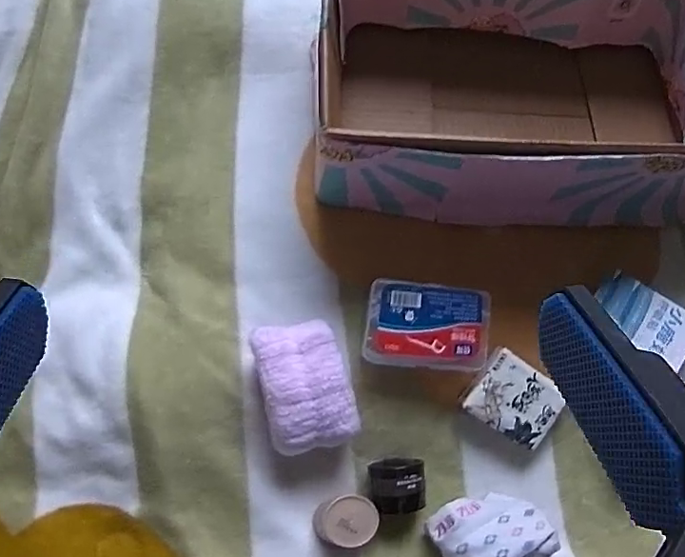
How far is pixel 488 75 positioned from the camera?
0.456m

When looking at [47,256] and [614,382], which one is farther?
[47,256]

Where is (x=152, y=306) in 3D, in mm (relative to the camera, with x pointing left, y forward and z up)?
(128, 390, -23)

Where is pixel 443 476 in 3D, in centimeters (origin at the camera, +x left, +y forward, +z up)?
(-6.9, 38.3, -13.8)

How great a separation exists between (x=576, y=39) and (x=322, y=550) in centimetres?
44.4

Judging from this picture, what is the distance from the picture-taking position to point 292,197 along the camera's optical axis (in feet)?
1.383

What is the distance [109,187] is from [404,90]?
24.1 centimetres

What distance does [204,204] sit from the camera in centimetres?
41.5

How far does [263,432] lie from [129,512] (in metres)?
0.107

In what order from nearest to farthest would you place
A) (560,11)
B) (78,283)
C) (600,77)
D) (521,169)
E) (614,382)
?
1. (614,382)
2. (521,169)
3. (78,283)
4. (560,11)
5. (600,77)

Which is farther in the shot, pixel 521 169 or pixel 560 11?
pixel 560 11

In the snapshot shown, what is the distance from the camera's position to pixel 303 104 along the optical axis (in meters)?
0.446

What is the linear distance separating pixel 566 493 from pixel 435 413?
0.118 meters

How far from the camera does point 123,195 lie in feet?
1.354

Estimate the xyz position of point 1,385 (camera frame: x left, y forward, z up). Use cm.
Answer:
(6.0, 9.3, -2.3)

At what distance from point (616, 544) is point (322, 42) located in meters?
0.406

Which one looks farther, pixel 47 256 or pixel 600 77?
pixel 600 77

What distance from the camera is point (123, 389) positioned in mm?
355

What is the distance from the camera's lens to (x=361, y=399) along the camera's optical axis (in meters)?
0.382

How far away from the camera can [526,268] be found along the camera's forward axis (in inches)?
16.29

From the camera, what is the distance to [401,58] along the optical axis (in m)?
0.451

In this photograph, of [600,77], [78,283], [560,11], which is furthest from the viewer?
[600,77]

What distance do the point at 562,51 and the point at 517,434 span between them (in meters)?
0.323
